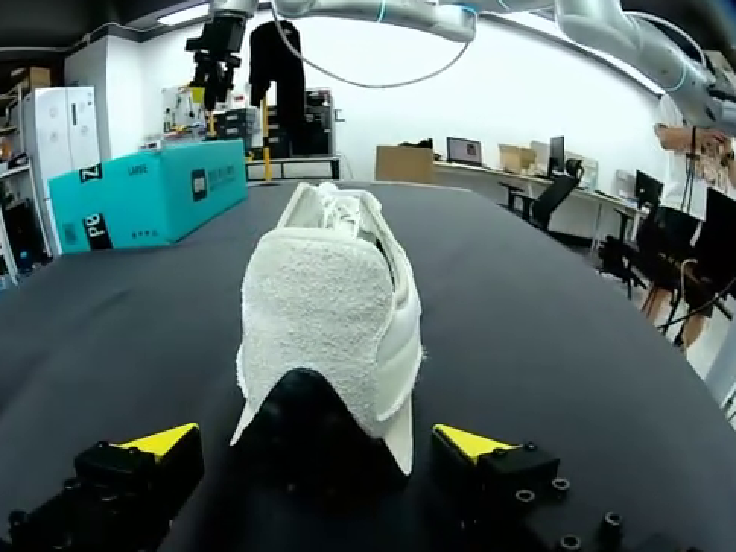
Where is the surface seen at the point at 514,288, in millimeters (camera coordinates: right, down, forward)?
(171, 10, 346)

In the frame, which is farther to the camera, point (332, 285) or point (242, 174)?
point (242, 174)

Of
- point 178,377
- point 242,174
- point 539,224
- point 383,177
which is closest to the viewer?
point 178,377

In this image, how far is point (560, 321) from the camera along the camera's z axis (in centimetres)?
28.4

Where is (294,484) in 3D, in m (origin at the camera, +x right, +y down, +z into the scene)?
(-0.032, 0.097, 0.124)

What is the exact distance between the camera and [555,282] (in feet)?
1.23

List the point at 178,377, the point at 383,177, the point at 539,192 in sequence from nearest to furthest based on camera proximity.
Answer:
the point at 178,377
the point at 383,177
the point at 539,192

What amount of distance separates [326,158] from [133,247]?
7.717ft

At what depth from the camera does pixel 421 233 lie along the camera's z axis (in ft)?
1.67

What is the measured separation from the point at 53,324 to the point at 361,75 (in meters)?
3.25

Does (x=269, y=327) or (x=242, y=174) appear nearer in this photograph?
(x=269, y=327)

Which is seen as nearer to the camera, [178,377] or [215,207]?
[178,377]

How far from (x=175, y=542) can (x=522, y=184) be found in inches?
130.65

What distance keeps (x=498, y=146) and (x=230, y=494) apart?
3.58 meters

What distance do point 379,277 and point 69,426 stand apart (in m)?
0.21

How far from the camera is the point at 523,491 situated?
6.0cm

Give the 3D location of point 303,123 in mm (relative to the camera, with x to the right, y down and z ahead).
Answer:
(-465, -1211, 2300)

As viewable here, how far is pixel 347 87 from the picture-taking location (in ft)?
9.10

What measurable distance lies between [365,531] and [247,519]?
0.05 meters

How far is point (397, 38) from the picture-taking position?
2.59m

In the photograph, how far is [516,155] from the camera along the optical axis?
2751 millimetres

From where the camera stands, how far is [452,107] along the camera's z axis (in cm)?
286.9

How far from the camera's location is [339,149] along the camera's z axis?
9.889 feet
